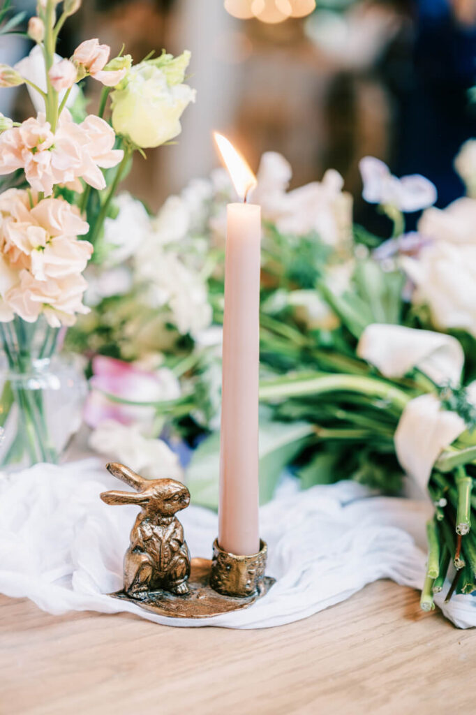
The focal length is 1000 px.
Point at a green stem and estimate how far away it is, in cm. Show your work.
Location: (332, 385)
Endpoints: (261, 385), (410, 395)
Apparent size = √((410 - 261)² + (395 - 385)²) = 149 px
Real size ≈ 10.9 cm
Distance = focal length × real size / apparent size = 1000 × 10.9 / 149 = 73.2 cm
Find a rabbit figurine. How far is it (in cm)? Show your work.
Location: (153, 534)
Endpoints: (142, 477), (164, 590)
Apparent size = √((164 - 142)² + (590 - 477)²) = 115 px
Real size ≈ 6.3 cm
Distance = focal length × real size / apparent size = 1000 × 6.3 / 115 = 54.8 cm
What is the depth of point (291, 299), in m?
0.876
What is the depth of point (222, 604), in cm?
55.4
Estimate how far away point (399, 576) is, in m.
0.603
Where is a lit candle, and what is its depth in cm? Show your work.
Location: (240, 365)
Endpoints: (229, 142), (240, 554)
Apparent size = √((240 - 229)² + (554 - 142)²) = 412 px
Real size ≈ 22.4 cm
Distance = focal length × real size / apparent size = 1000 × 22.4 / 412 = 54.4 cm
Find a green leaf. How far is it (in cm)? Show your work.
Location: (270, 459)
Endpoints: (187, 485), (313, 433)
Apparent size = √((313 - 187)² + (485 - 433)²) = 136 px
Real size ≈ 9.7 cm
Distance = focal length × real size / apparent size = 1000 × 9.7 / 136 = 71.3 cm
